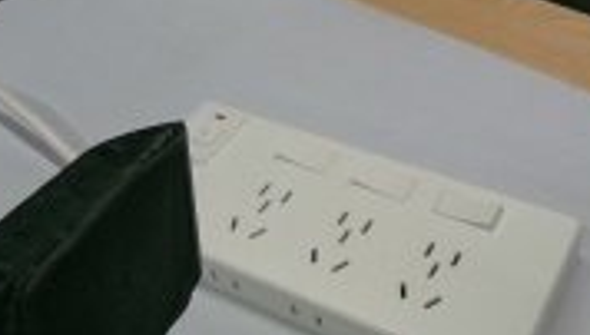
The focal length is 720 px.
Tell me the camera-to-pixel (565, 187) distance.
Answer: ~13.8 inches
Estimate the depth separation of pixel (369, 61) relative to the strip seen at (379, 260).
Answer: ~5.5 inches
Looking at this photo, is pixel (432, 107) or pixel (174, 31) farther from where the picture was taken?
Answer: Pixel (174, 31)
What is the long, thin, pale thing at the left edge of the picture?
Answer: A cable
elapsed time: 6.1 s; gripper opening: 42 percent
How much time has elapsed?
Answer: The elapsed time is 6.1 s.
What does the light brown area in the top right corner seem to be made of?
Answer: Wood
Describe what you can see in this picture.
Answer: A white power strip with several sockets and switches lies on a pale bluish-grey surface. A dark, fuzzy-looking block shape covers part of the view at the lower left. A pale cable is at the left edge, and a strip of light wood shows at the upper right.
